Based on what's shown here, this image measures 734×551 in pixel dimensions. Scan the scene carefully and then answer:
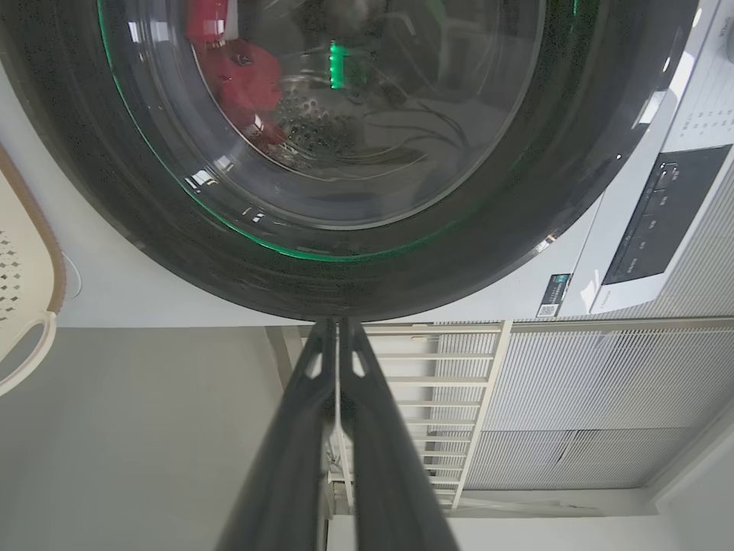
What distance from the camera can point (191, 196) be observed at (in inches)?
12.90

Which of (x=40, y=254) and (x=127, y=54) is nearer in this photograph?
(x=127, y=54)

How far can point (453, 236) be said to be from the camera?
0.36m

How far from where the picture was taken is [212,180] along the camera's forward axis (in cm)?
34.0

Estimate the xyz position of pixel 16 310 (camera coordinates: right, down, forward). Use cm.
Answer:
(-36.9, 3.7, 35.6)

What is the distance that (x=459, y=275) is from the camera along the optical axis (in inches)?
14.32

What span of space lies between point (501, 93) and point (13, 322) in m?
0.52

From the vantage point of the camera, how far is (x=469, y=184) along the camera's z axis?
0.35 metres

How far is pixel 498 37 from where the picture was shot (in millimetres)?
288

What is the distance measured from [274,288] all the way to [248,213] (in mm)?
78

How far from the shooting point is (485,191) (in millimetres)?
343

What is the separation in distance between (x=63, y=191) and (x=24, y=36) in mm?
153

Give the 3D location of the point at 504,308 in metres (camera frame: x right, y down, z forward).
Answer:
(0.152, 0.038, 0.435)

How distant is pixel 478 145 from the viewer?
0.34m

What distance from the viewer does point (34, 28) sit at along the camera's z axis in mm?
224

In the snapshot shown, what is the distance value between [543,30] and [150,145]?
0.32 meters

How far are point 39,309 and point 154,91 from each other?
0.879 feet

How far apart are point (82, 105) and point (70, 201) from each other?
5.15 inches

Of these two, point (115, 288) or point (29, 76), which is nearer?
point (29, 76)

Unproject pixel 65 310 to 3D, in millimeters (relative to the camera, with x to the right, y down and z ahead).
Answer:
(-371, 44, 425)
